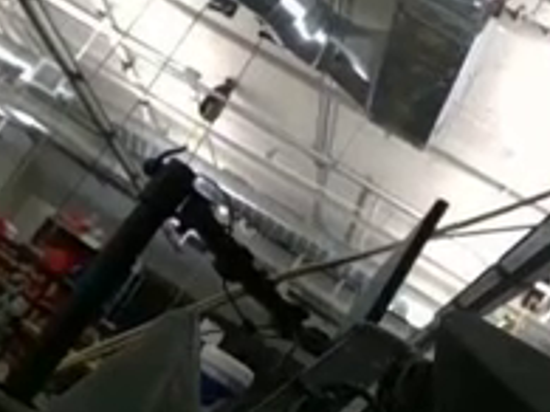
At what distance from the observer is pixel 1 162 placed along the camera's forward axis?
4904mm

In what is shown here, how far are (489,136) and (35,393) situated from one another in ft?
9.916

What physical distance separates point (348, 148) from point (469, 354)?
15.498 ft

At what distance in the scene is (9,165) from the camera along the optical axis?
4.911 m

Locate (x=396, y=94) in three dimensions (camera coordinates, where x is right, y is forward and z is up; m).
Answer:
(0.458, 3.503, 0.426)

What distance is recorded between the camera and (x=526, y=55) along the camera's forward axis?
3320 mm

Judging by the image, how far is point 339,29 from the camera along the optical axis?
349.2cm

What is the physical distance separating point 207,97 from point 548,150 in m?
1.869

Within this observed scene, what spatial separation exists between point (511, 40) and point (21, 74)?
9.196 feet

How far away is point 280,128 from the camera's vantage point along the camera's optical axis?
5.007 m

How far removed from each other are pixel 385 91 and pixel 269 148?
1.639 metres

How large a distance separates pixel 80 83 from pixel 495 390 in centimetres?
498.7

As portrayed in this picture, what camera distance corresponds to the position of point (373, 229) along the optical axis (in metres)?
5.203

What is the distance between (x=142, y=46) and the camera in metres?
4.879

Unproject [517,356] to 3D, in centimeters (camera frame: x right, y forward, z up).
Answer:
(2.4, 9.1, -1.5)

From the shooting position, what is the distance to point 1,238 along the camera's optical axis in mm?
4793

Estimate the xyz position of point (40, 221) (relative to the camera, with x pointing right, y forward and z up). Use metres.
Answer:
(-1.264, 4.872, -0.082)

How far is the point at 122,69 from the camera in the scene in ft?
16.437
